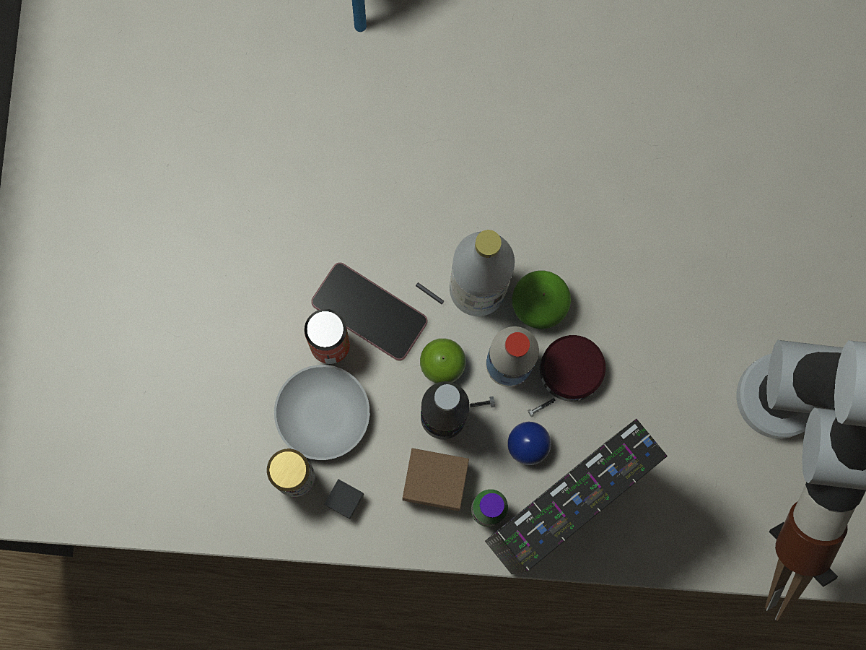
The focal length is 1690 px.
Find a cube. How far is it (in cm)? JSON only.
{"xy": [343, 499], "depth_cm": 218.5}
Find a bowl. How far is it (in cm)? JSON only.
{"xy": [322, 412], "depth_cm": 223.5}
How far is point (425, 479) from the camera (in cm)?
217.0
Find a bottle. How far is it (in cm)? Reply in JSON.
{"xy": [512, 356], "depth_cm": 208.3}
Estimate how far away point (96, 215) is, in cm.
227.6
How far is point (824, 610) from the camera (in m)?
2.959
